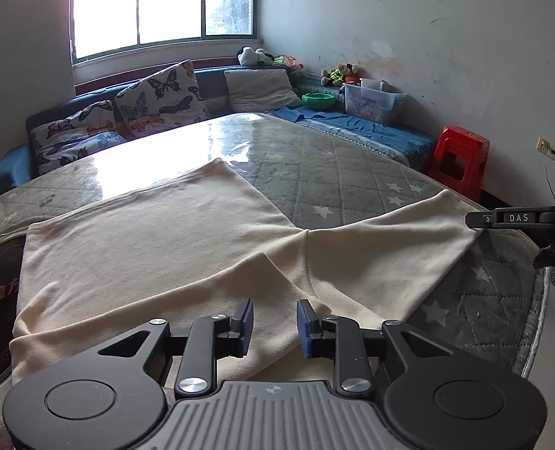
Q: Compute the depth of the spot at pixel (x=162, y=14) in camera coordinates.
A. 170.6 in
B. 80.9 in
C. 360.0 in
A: B
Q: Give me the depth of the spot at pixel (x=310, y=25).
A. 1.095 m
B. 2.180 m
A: B
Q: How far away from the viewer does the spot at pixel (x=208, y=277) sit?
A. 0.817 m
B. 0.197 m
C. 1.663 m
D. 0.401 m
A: B
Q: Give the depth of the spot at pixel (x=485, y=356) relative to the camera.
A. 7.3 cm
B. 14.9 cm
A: B
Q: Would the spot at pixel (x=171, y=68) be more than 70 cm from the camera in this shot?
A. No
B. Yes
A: B
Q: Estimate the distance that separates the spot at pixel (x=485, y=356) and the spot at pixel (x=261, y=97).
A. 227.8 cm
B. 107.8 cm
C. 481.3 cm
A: A
